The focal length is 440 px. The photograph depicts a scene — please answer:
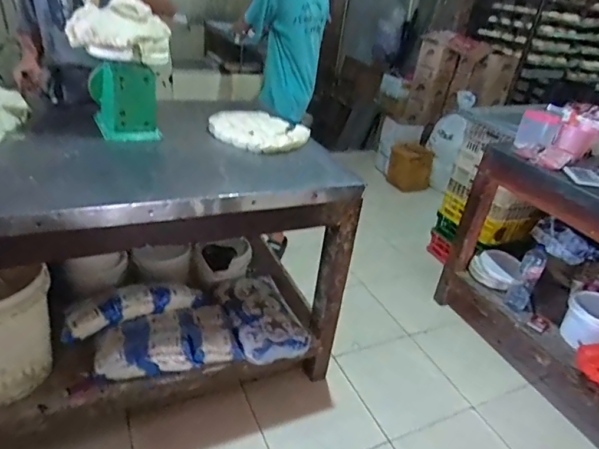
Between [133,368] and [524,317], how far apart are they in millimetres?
1596

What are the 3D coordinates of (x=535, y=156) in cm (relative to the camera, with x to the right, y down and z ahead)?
(90.3, -26.1, 167.1)

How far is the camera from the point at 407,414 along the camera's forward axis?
2.025m

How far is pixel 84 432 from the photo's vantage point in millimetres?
1353

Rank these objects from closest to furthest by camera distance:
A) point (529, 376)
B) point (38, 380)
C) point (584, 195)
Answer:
point (38, 380)
point (584, 195)
point (529, 376)

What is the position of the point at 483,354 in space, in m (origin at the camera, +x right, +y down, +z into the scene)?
(0.795, 0.561, 1.884)

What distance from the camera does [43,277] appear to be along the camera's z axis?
47.56 inches

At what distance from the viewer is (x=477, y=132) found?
87.60 inches

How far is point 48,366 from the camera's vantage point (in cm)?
127.8

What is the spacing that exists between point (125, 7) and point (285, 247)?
154.1cm

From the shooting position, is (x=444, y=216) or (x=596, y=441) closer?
(x=596, y=441)

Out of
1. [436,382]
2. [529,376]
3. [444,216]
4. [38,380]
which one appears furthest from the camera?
[444,216]

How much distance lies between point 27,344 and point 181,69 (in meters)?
1.777

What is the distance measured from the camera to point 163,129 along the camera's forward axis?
146.3cm

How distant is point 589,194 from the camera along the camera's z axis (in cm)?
147.7

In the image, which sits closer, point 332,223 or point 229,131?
point 332,223

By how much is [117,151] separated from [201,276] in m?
0.590

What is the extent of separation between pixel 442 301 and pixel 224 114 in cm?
138.1

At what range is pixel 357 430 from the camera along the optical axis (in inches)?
63.17

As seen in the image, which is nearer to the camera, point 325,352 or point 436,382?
point 325,352

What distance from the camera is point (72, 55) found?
1.643 m

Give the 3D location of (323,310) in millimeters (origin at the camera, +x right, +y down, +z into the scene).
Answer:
(84, 302, 1530)

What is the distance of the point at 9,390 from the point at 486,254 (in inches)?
75.15
